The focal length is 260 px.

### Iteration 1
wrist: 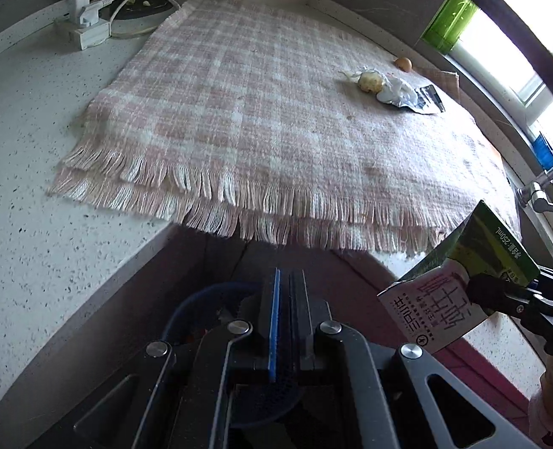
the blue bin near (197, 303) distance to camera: 40.2 cm

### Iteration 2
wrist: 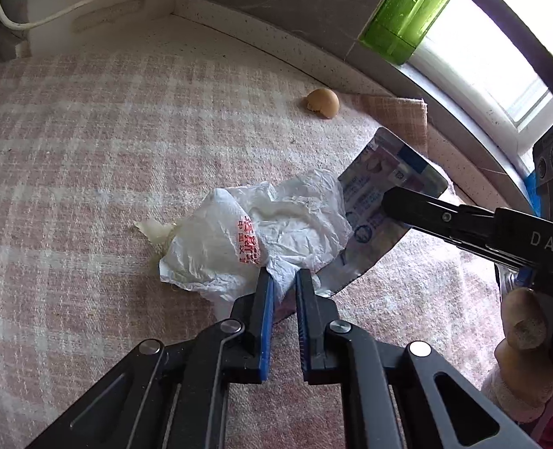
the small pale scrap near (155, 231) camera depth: 15.4 cm
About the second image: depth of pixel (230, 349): 7.1 cm
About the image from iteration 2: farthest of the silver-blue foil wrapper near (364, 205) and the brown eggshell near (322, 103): the brown eggshell
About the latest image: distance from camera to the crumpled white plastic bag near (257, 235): 12.6 cm
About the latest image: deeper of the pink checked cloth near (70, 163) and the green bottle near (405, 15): the green bottle
